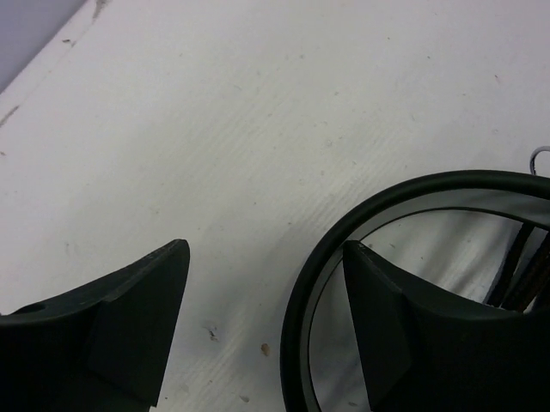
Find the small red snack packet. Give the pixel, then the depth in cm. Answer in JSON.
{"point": null, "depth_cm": null}
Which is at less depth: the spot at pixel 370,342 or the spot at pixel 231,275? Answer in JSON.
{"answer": "spot at pixel 370,342"}
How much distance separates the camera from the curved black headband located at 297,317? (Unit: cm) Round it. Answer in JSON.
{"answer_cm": 14}
